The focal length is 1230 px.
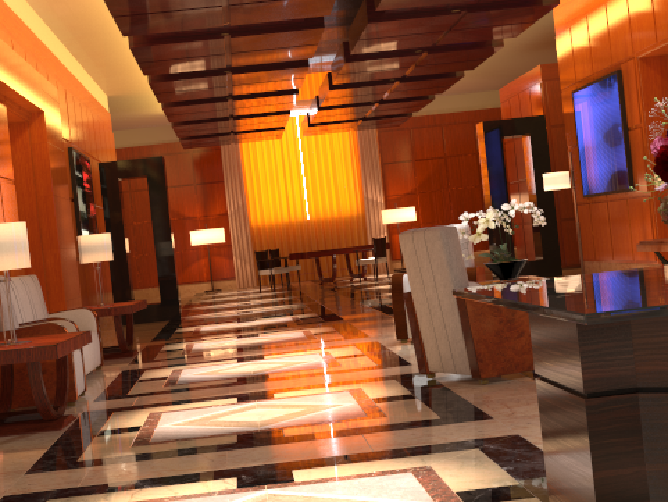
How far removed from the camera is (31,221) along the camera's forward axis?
13.7 m

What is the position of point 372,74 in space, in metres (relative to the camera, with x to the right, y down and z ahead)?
(0.56, -2.58, 18.01)

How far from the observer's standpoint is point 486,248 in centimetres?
3077

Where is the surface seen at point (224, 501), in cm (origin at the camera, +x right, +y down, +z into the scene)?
(-42, 97, 474)

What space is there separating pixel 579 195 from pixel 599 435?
14.3m

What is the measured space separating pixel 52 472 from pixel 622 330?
138 inches

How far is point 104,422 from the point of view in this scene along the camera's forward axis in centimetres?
751

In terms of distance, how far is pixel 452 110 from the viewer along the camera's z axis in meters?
30.7

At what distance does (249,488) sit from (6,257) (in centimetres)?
300

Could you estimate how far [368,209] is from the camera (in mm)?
30377

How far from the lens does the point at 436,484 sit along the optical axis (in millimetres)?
4640

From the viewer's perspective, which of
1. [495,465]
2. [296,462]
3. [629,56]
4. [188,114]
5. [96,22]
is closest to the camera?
[495,465]

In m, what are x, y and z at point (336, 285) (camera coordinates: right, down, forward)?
(0.05, 0.71, 25.10)

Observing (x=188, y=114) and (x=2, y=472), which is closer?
(x=2, y=472)

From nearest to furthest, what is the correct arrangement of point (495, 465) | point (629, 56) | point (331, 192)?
point (495, 465)
point (629, 56)
point (331, 192)

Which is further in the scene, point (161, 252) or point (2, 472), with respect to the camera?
point (161, 252)

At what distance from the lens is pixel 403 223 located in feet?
100

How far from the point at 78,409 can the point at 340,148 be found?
22.4m

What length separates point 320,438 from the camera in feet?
19.7

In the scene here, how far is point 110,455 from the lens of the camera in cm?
618

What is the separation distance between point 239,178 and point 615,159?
52.5 ft

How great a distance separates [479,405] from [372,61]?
10.7 meters

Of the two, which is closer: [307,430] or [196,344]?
[307,430]
